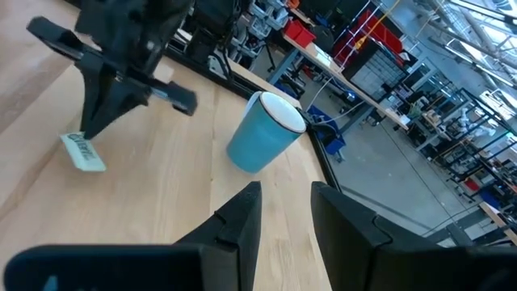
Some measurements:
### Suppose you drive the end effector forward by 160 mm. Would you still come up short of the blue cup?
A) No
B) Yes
B)

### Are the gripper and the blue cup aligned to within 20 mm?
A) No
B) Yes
A)

